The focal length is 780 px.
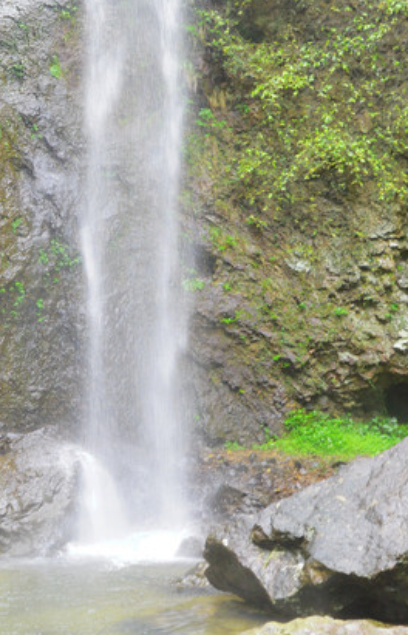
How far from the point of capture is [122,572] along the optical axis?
843cm

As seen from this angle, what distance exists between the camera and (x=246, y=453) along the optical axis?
1115 centimetres

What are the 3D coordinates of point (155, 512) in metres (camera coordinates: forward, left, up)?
(10.57, 0.66, -2.42)

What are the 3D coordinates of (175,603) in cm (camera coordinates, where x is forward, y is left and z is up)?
(735, 29, -242)

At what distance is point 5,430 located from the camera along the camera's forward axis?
1066 centimetres

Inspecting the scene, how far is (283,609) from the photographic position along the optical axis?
6.80 m

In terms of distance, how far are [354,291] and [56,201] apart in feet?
15.1

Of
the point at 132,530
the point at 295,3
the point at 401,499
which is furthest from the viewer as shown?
the point at 295,3

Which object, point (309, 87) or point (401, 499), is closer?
point (401, 499)

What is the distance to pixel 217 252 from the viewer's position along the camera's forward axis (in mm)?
12128

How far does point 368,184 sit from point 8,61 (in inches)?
234

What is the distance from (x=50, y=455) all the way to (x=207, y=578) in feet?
10.7

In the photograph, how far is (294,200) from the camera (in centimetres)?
1205

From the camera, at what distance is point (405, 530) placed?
662 cm

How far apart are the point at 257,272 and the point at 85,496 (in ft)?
13.6

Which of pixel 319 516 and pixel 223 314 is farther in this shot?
pixel 223 314

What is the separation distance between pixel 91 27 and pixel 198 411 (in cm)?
650

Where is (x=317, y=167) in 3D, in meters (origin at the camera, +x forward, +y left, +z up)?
(11.73, -1.70, 2.27)

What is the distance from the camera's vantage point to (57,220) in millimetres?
11625

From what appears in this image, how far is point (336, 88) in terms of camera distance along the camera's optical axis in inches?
470

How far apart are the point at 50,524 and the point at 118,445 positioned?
1.82 meters

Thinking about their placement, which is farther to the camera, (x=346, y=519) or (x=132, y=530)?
(x=132, y=530)

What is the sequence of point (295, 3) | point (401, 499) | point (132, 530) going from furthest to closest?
point (295, 3), point (132, 530), point (401, 499)
